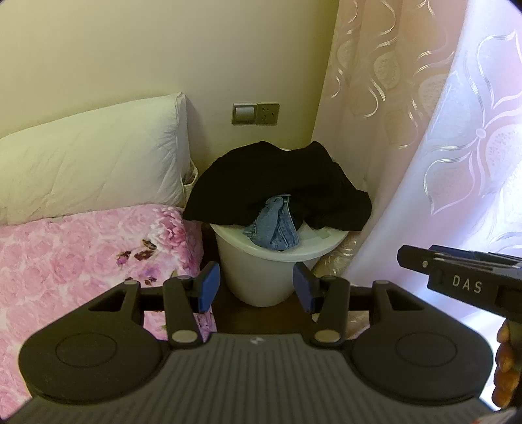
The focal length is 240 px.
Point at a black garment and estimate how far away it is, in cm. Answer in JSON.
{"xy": [277, 183], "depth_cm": 58.7}
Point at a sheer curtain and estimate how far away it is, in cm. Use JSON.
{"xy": [457, 147], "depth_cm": 25.4}
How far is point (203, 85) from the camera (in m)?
0.745
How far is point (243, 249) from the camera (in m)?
0.603
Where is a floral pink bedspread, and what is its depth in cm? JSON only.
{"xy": [82, 254], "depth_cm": 53.4}
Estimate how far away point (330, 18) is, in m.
0.636
